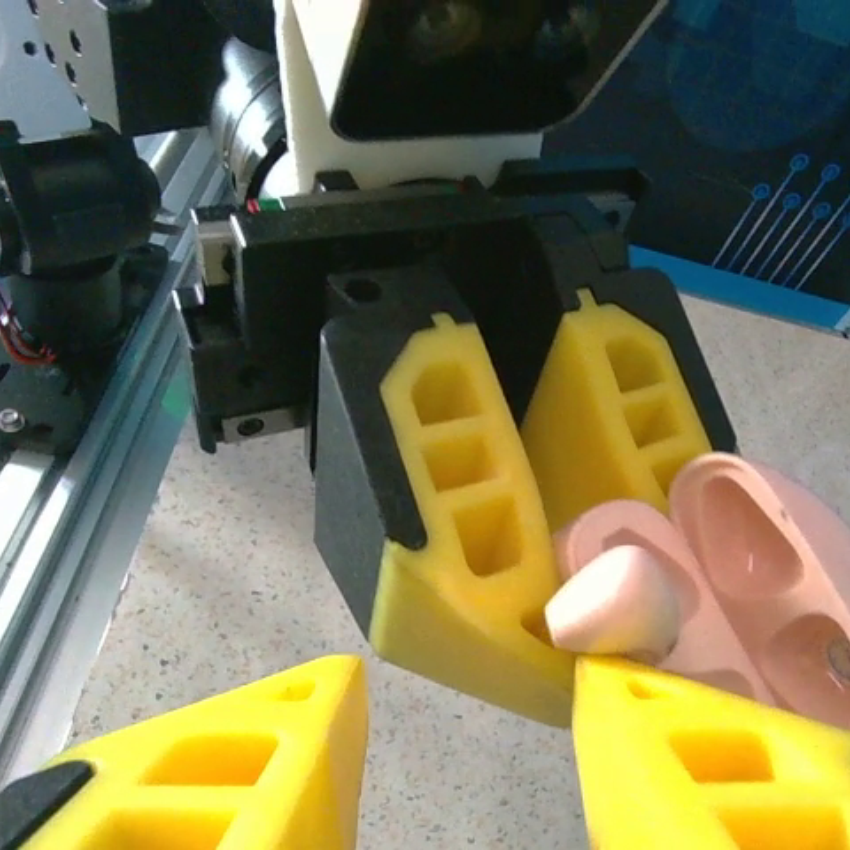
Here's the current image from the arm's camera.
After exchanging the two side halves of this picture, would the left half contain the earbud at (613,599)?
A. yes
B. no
A
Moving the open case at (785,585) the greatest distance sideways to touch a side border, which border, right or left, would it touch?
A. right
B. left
B
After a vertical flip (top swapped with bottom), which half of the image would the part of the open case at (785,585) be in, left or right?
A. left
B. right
B
